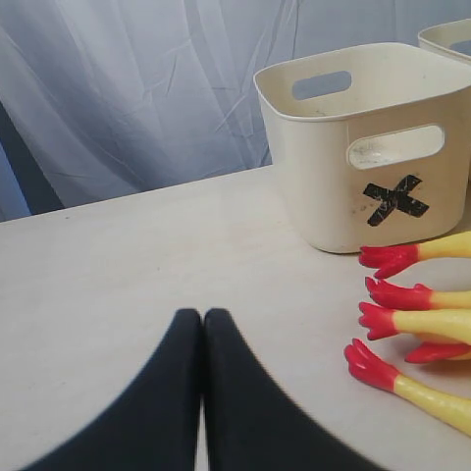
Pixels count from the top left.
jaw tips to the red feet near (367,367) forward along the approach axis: 16.5 cm.
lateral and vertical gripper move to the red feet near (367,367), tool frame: 11.0 cm right; 13.6 cm down.
